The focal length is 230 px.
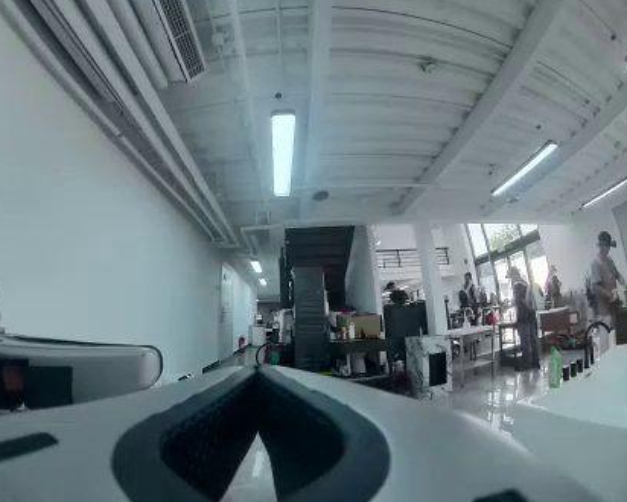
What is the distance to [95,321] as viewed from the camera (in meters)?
1.08

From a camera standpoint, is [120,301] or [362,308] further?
[362,308]

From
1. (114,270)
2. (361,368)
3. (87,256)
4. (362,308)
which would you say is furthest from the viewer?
(362,308)

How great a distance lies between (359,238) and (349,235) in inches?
7.80

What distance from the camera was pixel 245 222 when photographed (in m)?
3.74

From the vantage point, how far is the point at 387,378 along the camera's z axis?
264.2 cm

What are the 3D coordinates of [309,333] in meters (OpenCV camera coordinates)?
(-0.029, 1.217, 3.290)

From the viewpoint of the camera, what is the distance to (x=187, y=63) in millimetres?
1034

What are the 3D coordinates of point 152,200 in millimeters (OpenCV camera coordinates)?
(-1606, -543, 1934)

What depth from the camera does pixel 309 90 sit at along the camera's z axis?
59.94 inches

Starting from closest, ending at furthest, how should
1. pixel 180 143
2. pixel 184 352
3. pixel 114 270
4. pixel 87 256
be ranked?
1. pixel 87 256
2. pixel 114 270
3. pixel 180 143
4. pixel 184 352

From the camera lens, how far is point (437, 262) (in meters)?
3.56

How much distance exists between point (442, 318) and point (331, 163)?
2703 mm

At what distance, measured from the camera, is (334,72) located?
1548 millimetres

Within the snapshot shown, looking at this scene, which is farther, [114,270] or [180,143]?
[180,143]

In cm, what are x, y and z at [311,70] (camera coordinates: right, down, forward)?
(4.0, -122.3, 135.6)

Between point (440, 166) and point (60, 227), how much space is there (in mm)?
3583

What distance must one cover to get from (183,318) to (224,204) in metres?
1.72

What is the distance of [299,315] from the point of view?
132.21 inches

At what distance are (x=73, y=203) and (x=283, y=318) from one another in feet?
12.08

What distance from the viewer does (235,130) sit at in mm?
1915

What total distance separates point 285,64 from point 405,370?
371.4cm
